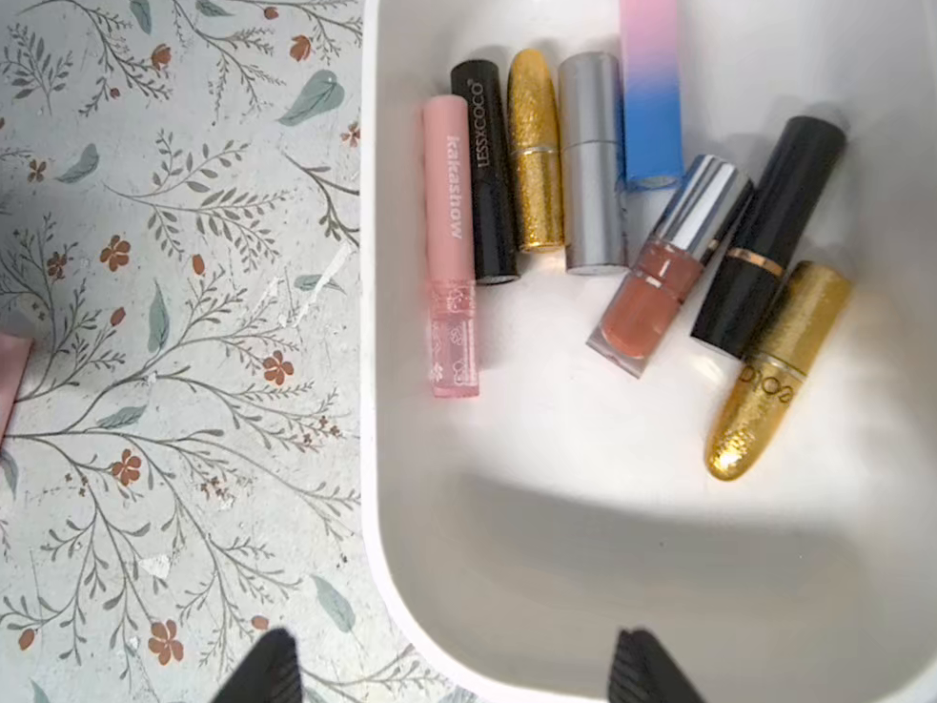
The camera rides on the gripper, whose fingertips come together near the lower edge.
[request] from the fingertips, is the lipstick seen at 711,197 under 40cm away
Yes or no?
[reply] yes
